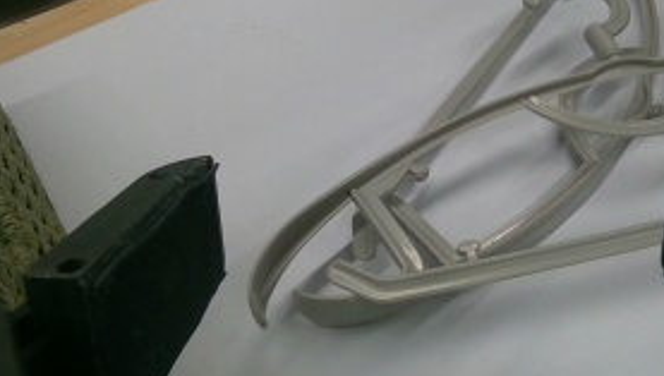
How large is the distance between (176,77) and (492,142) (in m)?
0.22

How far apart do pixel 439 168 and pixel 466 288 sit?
7.4cm

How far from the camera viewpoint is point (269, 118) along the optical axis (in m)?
0.32

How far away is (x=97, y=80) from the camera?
0.37 metres

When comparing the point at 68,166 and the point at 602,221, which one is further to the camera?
the point at 68,166

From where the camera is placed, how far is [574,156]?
0.902 feet

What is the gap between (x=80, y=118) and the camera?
34.3 cm

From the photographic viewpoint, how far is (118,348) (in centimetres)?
7.0

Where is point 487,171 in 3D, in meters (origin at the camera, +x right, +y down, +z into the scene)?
(0.085, -0.009, 0.277)

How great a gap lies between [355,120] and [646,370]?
0.642 feet

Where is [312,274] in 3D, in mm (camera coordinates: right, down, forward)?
(-8, 40, 250)

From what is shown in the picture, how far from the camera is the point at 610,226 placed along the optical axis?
244 mm

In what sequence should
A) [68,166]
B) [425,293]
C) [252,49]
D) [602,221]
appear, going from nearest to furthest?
[425,293]
[602,221]
[68,166]
[252,49]

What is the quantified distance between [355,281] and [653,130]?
178mm

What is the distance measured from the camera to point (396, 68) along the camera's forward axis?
13.52 inches

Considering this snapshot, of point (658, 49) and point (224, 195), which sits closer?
point (224, 195)

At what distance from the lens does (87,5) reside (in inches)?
18.53

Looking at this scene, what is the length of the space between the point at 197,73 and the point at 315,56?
0.266 ft

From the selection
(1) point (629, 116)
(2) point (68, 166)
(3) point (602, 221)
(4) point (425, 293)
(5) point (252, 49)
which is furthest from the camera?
(5) point (252, 49)

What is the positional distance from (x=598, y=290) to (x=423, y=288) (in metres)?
0.08

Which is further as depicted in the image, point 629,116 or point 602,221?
point 629,116

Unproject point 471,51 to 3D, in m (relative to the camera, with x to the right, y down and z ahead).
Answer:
(0.097, -0.095, 0.347)

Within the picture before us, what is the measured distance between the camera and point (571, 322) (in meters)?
0.22
